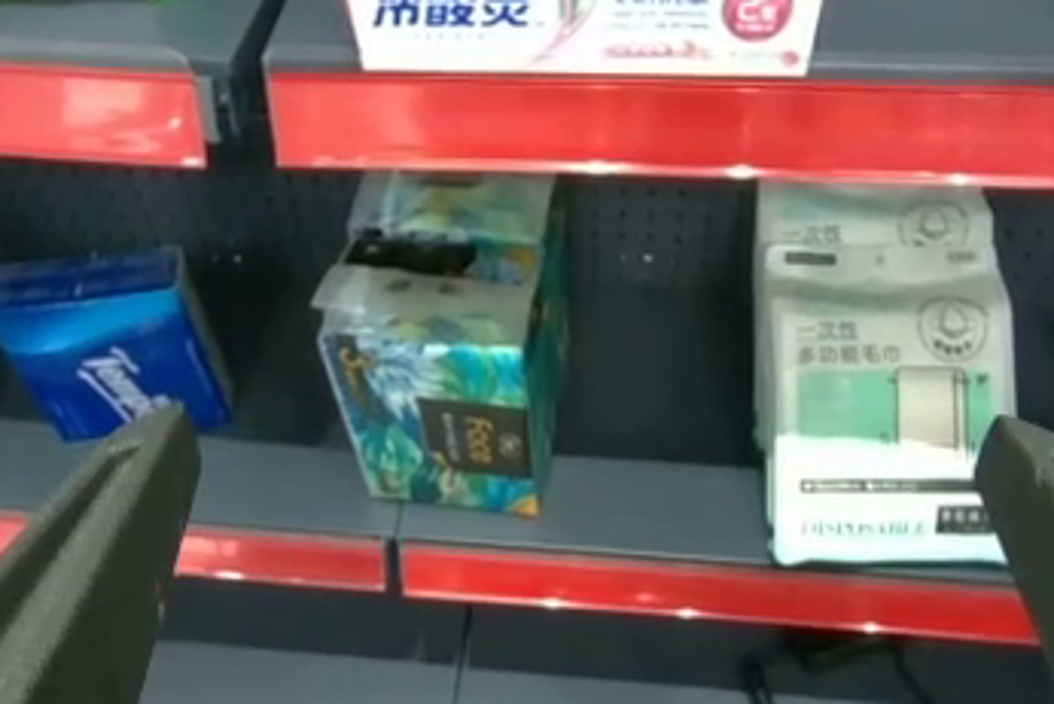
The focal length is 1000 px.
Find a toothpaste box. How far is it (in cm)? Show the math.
Position in the image: (99, 324)
Endpoints: (9, 357), (212, 335)
Size in pixels = √((212 − 9)² + (357 − 335)²) = 204 px
True size ≈ 14.8 cm
Depth = focal length × true size / size in pixels = 1000 × 14.8 / 204 = 72.5 cm
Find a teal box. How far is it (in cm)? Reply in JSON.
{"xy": [443, 348], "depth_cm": 62.1}
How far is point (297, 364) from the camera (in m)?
0.87
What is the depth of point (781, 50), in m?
0.40
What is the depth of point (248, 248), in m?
0.91
